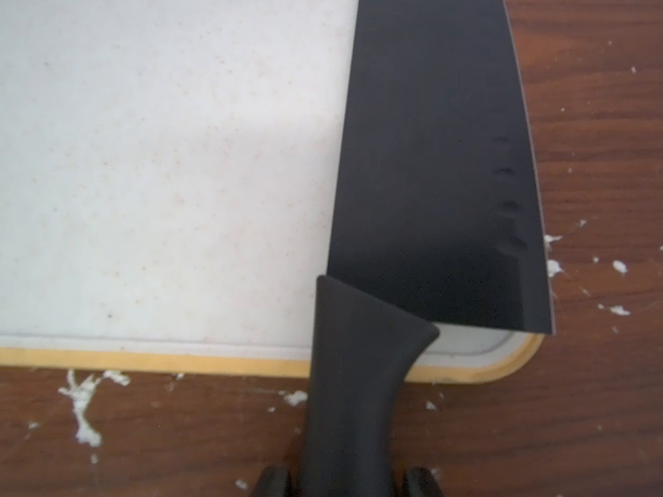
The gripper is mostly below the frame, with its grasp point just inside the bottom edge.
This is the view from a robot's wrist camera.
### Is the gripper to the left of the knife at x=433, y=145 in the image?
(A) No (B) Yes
B

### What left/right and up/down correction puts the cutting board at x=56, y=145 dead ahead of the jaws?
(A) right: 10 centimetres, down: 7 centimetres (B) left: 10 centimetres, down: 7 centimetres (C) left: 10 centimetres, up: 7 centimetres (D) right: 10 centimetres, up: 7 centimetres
C

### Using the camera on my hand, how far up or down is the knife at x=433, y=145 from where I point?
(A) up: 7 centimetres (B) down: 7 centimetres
A

